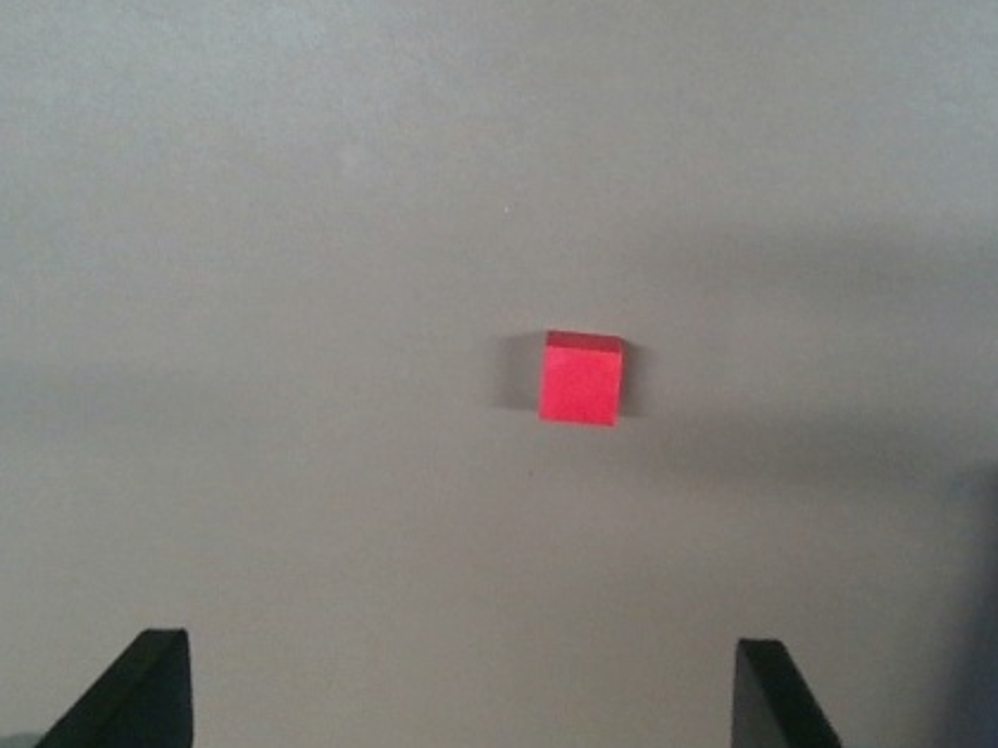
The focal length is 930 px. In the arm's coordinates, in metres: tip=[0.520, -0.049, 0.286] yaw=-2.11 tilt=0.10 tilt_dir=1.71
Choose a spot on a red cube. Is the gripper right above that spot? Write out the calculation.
Red cube: pixel (579, 370)
Going straight down, the gripper lands at: (540, 403)
Offset right in the picture ≈ 0.017 m
Offset up in the picture ≈ 0.014 m
Picture right, in the arm's axes = (cos(yaw), sin(yaw)) = (cos(-2.11), sin(-2.11)) = (-0.513, -0.858)
Picture up, in the arm's axes = (-sin(yaw), cos(yaw)) = (0.858, -0.513)
Move = offset right × picture right + offset up × picture up = 0.017 × (-0.513, -0.858) + 0.014 × (0.858, -0.513) = (0.003, -0.022) m
Target = tip + move = (0.520, -0.049) + (0.003, -0.022) = (0.523, -0.071) m
Length of the move = √(0.003² + (-0.022)²) = 0.022 m
Lined up (within 0.02 m)? 0.022 ≥ 0.02, so no
